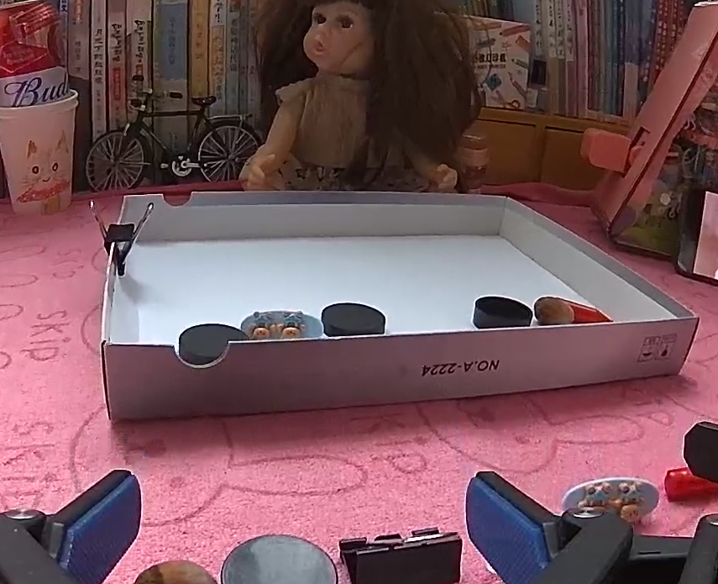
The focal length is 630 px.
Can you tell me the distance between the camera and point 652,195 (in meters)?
0.51

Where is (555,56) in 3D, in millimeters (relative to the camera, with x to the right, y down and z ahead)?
(226, -268, 656)

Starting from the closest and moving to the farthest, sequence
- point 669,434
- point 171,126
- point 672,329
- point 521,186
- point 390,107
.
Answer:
point 669,434, point 672,329, point 390,107, point 171,126, point 521,186

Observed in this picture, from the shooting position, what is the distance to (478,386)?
0.28 metres

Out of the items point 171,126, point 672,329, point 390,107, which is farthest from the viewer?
point 171,126

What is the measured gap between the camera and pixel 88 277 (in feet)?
1.20

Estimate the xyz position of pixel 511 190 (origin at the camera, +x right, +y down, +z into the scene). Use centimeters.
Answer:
(16.5, -11.0, 65.9)

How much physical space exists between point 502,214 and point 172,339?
309mm

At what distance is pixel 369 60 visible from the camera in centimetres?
49.8

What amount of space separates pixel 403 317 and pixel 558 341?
100 millimetres

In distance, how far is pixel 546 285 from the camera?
0.42m

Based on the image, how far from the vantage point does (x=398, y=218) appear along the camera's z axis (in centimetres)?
48.2

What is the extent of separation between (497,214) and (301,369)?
31.1 centimetres

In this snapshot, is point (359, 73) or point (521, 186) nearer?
point (359, 73)

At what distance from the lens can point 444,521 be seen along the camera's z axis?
204 millimetres

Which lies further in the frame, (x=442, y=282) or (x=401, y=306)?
(x=442, y=282)

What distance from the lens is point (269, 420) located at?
24.7 centimetres

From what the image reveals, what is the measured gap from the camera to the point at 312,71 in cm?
52.5

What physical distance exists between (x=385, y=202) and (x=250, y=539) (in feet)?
1.11

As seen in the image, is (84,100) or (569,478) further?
(84,100)

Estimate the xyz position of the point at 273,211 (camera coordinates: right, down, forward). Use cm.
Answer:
(-6.2, -5.9, 45.1)

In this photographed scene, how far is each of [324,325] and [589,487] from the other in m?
0.16

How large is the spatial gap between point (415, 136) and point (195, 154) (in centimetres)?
21.0
